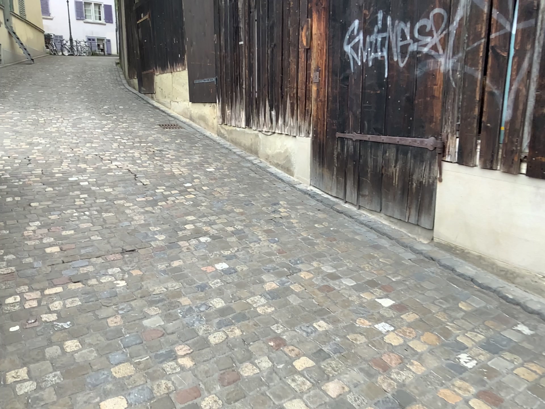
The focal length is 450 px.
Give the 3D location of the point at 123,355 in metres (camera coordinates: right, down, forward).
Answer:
(-0.70, 0.73, 2.19)

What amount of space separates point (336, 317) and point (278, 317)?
0.33 meters

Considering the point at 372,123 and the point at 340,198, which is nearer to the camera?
the point at 372,123

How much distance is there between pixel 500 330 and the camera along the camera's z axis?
8.20ft

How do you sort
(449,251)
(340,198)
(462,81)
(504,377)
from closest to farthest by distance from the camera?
(504,377), (462,81), (449,251), (340,198)

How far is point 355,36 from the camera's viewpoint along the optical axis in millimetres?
4070

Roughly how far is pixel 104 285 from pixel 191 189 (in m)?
2.14

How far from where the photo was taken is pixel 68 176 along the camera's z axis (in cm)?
500

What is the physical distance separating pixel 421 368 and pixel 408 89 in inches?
86.8

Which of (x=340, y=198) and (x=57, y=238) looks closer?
(x=57, y=238)

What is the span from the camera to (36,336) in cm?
230

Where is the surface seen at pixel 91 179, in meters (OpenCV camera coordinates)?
(-1.94, -0.28, 4.99)

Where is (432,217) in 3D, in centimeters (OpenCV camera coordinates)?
(127, 10, 350)

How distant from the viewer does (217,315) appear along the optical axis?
256 cm

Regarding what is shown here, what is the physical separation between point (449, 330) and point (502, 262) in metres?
0.81

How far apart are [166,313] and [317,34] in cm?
331

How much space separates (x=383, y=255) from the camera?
3.41 metres

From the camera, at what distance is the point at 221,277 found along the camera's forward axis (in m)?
2.99

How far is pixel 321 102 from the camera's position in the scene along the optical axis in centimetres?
466

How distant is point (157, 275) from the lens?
2.99 meters

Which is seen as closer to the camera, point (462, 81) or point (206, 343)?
point (206, 343)

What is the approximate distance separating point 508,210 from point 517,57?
931 millimetres

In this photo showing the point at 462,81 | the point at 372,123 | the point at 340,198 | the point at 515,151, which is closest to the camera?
the point at 515,151
